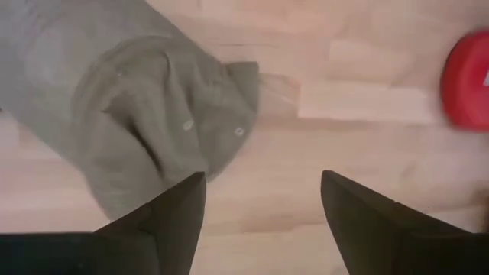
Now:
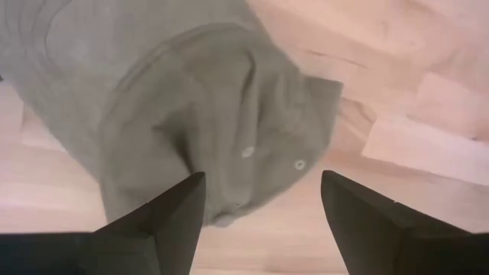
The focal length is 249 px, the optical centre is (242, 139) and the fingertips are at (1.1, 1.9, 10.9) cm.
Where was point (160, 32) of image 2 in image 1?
[96, 49]
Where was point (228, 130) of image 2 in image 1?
[163, 108]
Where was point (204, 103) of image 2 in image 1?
[137, 93]
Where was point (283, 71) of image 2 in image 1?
[197, 61]
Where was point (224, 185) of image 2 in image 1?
[177, 156]
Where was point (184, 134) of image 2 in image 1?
[131, 119]
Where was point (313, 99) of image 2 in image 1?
[230, 77]
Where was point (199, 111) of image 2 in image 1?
[135, 99]
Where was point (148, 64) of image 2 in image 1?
[92, 73]
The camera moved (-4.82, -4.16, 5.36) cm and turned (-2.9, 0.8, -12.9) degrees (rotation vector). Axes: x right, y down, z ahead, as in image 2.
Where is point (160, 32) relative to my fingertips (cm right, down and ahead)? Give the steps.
Same point in image 1: (96, 49)
Lens distortion: small
Corrected for the turn = (96, 49) rotated by (2.9, -0.8, 12.9) degrees = (114, 2)
Disparity in x = 114 - 160 = -46 px
Pixels from centre = 114 - 242 = -128 px
Depth = (focal length × move right - pixels from centre × move ahead) / disparity = (249 × (-4.82) - (-128) × 5.36) / (-46) = (-1200.18 - (-686.08)) / (-46) = -514.1 / (-46) = 11.2 cm
Right of the camera = (x - centre x) × depth / focal length = (160 - 242) × 11.2 / 249 = -3.7 cm
Down from the camera = (y - centre y) × depth / focal length = (32 - 139) × 11.2 / 249 = -4.8 cm
Offset = (right, down, depth) - fingertips = (-3.7, -4.8, 11.2) - (1.1, 1.9, 10.9) = (-4.8, -6.7, 0.3) cm
Would closing now pinch that exact spot? no
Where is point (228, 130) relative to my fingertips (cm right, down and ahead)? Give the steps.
Same point in image 1: (163, 108)
Lens distortion: small
Corrected for the turn = (163, 108) rotated by (2.9, -0.8, 12.9) degrees = (169, 78)
Disparity in x = 169 - 228 = -59 px
Pixels from centre = 169 - 242 = -73 px
Depth = (focal length × move right - pixels from centre × move ahead) / disparity = (249 × (-4.82) - (-73) × 5.36) / (-59) = (-1200.18 - (-391.28)) / (-59) = -808.9 / (-59) = 13.7 cm
Right of the camera = (x - centre x) × depth / focal length = (228 - 242) × 13.7 / 249 = -0.8 cm
Down from the camera = (y - centre y) × depth / focal length = (130 - 139) × 13.7 / 249 = -0.5 cm
Offset = (right, down, depth) - fingertips = (-0.8, -0.5, 13.7) - (1.1, 1.9, 10.9) = (-1.9, -2.4, 2.8) cm
Would closing now pinch that exact spot? no
